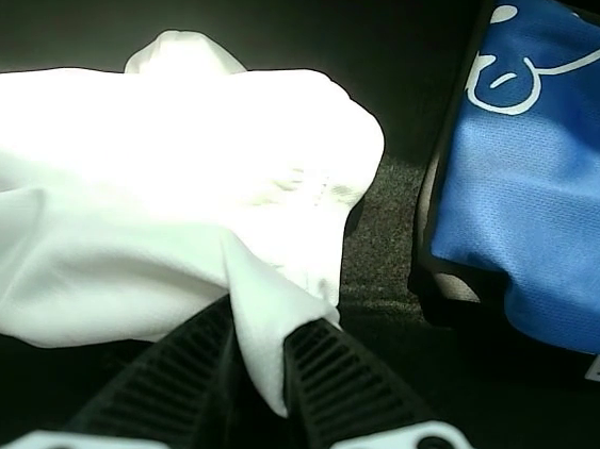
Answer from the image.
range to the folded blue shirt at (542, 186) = 187 millimetres
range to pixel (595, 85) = 202 millimetres
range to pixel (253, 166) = 170 millimetres
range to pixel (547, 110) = 197 millimetres
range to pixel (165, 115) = 173 millimetres
